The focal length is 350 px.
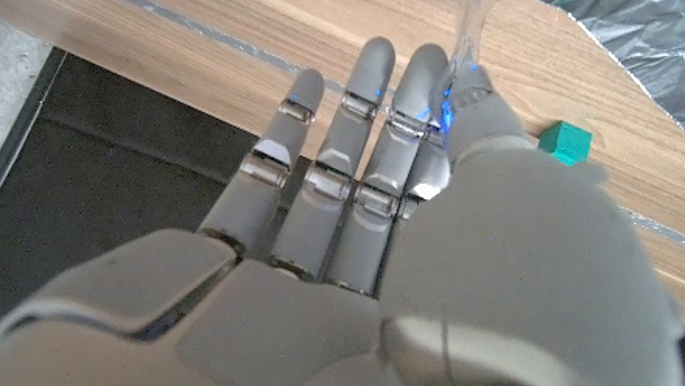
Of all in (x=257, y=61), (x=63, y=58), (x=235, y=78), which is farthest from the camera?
(x=63, y=58)

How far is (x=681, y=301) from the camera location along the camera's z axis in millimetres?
476

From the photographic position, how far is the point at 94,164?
0.61 m

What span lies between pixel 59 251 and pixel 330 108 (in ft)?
1.65

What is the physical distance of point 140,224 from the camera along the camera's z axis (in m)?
0.59

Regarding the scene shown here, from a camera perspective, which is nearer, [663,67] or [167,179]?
[663,67]

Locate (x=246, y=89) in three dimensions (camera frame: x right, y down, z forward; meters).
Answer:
(-0.118, -0.119, 0.448)

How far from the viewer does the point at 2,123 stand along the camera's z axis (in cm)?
63.3

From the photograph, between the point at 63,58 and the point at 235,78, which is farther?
the point at 63,58

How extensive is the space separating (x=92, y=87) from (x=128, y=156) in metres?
0.13

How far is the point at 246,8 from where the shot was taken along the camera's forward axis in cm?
29.8

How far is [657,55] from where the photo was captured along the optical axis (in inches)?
6.36

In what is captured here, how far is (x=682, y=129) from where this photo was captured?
211 mm

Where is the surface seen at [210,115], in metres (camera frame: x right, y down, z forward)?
(-0.222, -0.121, 0.613)

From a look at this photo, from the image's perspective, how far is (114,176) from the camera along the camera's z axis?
23.81 inches

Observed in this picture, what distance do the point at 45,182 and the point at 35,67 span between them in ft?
0.66

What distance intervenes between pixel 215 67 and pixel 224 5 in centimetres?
13.1

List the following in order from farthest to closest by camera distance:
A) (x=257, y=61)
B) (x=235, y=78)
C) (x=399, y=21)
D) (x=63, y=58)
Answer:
(x=63, y=58)
(x=235, y=78)
(x=257, y=61)
(x=399, y=21)

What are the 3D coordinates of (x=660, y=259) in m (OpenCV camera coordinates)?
(0.379, 0.073, 0.383)

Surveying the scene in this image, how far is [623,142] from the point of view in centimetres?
24.4

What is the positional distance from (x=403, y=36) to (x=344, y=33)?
0.05 metres

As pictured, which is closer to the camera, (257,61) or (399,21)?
(399,21)
